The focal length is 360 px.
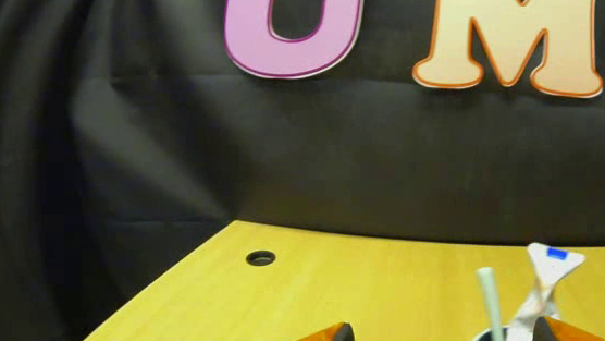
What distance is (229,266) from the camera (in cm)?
56.8

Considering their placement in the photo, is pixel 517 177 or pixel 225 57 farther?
pixel 225 57

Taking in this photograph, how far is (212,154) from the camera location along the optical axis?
700 millimetres

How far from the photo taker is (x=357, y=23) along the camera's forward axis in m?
0.524

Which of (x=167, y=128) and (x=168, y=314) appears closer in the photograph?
(x=168, y=314)

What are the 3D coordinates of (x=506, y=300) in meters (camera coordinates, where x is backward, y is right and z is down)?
(-0.409, 0.279, 0.221)

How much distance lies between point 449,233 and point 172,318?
51.5cm

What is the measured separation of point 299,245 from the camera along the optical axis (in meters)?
0.634

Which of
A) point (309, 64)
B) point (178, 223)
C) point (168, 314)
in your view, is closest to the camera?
point (168, 314)

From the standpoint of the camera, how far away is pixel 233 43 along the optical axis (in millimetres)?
604

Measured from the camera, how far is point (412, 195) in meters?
0.599

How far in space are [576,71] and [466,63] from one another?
19.7 cm

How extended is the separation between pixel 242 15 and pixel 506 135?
0.535 metres

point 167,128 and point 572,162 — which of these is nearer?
point 572,162

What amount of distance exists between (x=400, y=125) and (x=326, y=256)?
11.19 inches

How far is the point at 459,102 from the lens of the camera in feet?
1.691

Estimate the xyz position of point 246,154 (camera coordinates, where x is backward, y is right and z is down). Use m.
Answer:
(-0.676, -0.111, -0.035)

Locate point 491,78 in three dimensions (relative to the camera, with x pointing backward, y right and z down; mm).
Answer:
(-484, 293, -175)

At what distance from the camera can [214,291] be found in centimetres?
49.4

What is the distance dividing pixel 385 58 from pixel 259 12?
0.252 meters

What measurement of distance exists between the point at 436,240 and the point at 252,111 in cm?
44.3

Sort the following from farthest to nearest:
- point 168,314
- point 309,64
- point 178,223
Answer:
point 178,223 > point 309,64 > point 168,314

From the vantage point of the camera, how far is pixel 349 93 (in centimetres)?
57.0
